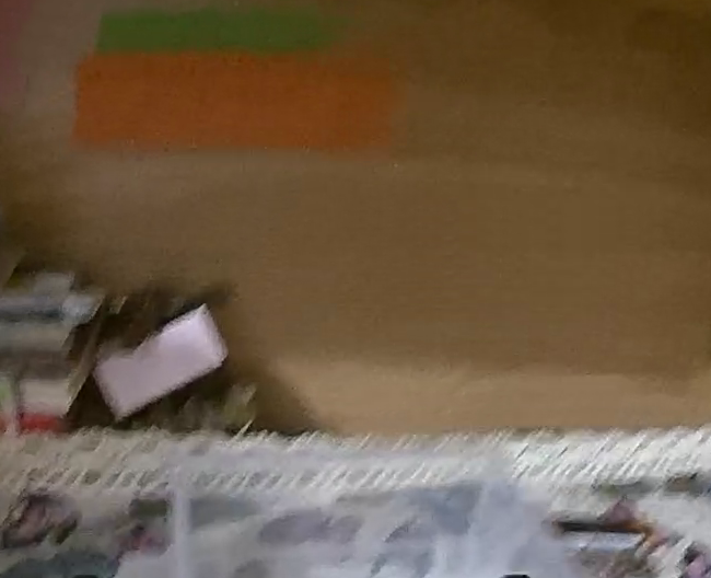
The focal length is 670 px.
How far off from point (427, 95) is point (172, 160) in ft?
0.562

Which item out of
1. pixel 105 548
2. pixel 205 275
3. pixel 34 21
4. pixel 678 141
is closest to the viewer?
pixel 105 548

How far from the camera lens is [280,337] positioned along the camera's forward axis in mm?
466

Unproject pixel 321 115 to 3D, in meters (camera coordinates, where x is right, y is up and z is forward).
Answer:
(-0.021, 0.114, 0.429)

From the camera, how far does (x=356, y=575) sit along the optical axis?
32.9cm

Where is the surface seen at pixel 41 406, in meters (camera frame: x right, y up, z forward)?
(-0.169, -0.059, 0.330)

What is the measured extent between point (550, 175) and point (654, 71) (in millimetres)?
123

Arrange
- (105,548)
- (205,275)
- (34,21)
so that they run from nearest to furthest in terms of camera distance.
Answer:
1. (105,548)
2. (34,21)
3. (205,275)

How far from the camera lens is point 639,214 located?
497 mm

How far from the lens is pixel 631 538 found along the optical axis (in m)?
0.370

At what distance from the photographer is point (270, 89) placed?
0.417 m

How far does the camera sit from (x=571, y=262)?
1.633 ft

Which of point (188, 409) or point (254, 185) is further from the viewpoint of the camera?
point (254, 185)

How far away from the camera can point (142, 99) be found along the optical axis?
400mm

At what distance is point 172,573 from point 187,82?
29.1cm

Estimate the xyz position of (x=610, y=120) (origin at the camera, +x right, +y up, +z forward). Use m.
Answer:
(0.190, 0.131, 0.469)

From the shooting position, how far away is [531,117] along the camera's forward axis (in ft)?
1.501

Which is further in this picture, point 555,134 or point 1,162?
point 555,134

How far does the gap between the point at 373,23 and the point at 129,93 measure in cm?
16.0

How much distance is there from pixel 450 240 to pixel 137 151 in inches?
8.65

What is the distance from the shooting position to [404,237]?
46.6 cm

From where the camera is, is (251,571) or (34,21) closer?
(251,571)

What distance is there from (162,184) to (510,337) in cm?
27.6
